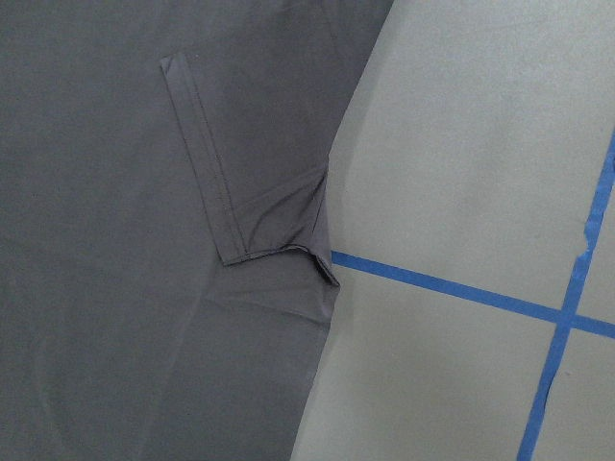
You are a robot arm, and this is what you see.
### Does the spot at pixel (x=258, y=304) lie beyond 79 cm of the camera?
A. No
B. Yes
A

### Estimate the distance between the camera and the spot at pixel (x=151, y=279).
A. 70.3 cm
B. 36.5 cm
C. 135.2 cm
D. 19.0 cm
B

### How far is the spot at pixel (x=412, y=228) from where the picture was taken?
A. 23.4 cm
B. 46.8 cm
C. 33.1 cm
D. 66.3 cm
C

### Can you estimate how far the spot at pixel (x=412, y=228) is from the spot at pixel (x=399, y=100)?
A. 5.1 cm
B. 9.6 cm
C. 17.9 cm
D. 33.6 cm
B

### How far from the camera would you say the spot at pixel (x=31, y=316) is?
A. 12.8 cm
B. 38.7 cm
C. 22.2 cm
B

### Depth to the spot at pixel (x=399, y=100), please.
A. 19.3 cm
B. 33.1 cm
B

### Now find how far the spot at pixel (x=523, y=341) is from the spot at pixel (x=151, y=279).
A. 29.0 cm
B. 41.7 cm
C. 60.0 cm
A

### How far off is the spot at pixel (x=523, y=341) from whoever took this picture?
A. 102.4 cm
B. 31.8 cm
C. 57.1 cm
B

